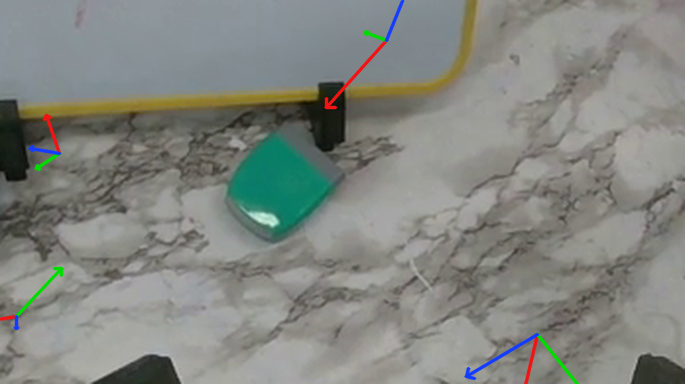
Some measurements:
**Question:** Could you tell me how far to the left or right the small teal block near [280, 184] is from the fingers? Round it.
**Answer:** 7 centimetres left

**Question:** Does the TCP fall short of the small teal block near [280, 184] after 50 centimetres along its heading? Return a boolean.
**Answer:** false

